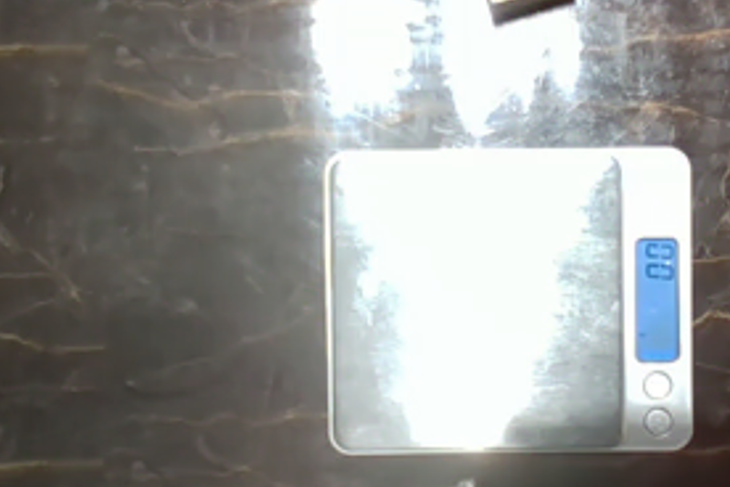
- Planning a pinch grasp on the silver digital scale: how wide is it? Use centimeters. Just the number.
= 12.6
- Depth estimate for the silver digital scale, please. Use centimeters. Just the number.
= 41.8
